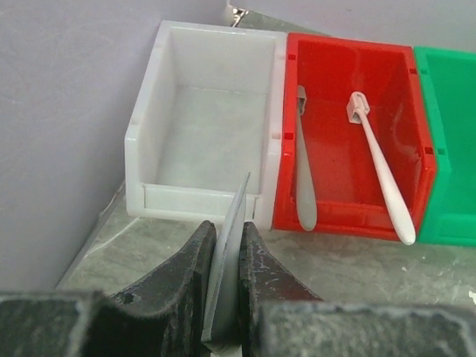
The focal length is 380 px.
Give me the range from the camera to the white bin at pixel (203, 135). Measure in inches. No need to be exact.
15in

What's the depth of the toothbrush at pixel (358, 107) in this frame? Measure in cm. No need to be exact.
39cm

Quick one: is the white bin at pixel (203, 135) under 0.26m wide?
yes

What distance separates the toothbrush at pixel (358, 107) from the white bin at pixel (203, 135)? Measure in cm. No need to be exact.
16cm

